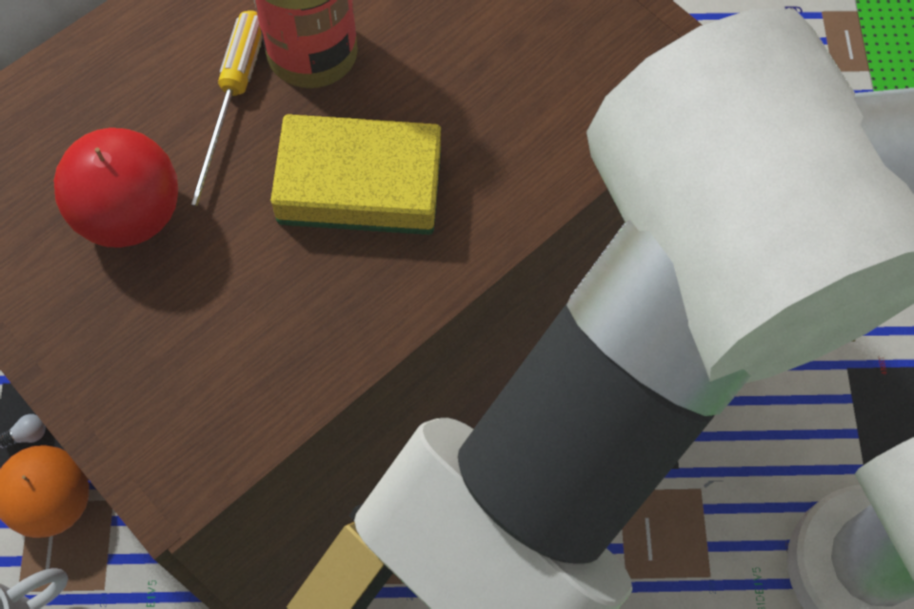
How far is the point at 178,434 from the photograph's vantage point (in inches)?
24.43

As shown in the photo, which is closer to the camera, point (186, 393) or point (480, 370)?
point (186, 393)

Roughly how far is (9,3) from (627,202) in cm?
78.3

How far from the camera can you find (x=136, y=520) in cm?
60.1

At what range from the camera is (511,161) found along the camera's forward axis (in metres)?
0.69

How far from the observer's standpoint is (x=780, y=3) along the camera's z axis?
44.67 inches

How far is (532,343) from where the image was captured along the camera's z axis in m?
0.83

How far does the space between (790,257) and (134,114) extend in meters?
0.47

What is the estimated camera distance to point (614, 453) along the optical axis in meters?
0.41

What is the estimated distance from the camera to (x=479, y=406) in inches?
33.57

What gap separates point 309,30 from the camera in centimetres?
65.9

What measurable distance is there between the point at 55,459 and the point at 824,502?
23.33 inches

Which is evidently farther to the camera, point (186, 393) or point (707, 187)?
point (186, 393)

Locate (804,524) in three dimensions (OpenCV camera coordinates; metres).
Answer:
(0.268, 0.170, 0.894)

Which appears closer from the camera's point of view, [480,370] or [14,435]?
[480,370]

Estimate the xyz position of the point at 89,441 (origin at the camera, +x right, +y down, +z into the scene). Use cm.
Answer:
(-19.6, 7.3, 61.8)

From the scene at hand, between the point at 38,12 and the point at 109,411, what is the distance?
0.56m
